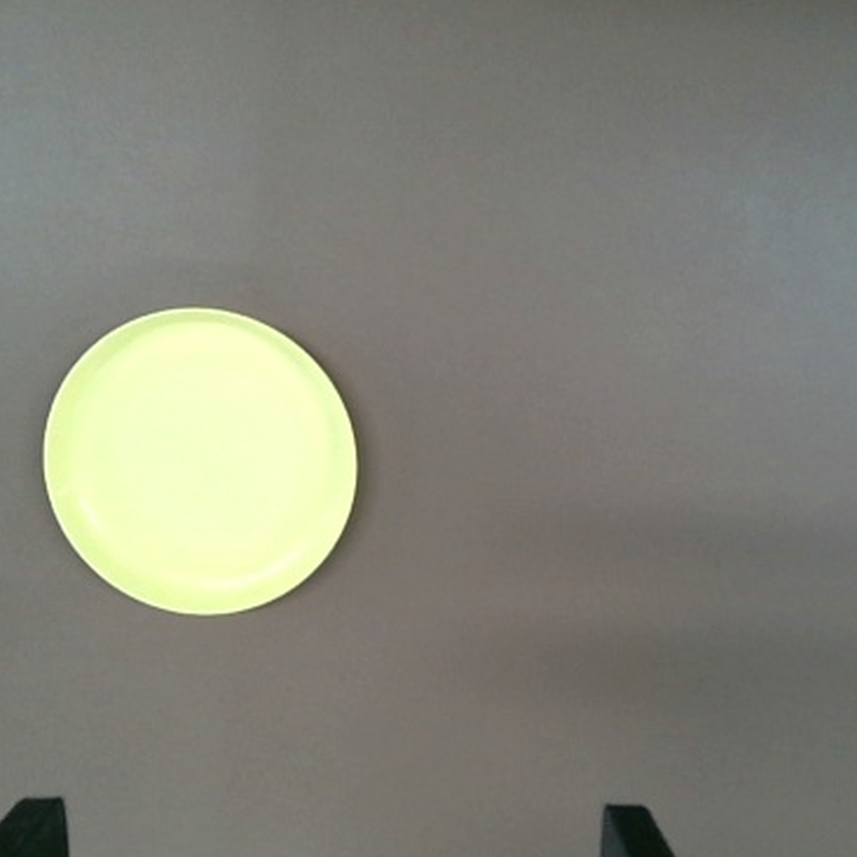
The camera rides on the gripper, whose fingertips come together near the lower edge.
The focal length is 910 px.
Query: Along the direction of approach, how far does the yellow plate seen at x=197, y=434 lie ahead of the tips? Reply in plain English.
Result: The axial distance from the jaws to the yellow plate seen at x=197, y=434 is 0.395 metres.
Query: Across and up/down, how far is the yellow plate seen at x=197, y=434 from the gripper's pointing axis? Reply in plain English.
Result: To center the yellow plate seen at x=197, y=434 on the tool axis, the gripper moves 0.110 metres to the left and 0.053 metres up.
